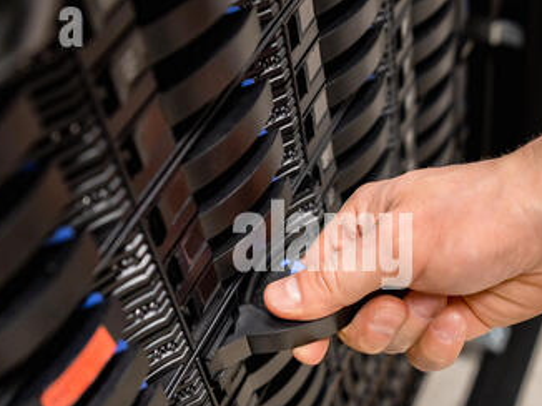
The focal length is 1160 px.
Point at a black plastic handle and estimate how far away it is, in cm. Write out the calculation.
Position in the image: (283, 330)
Edge pixels: (210, 363), (408, 292)
Apparent span = √((408 - 210)² + (363 - 292)²) = 210 px
Actual span ≈ 10.9 cm
Distance = focal length · actual span / apparent span = 1160 · 10.9 / 210 = 60.2 cm
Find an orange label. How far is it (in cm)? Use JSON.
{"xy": [78, 375], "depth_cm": 49.1}
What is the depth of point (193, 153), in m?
0.532
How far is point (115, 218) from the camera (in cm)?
49.0
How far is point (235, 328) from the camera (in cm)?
59.6
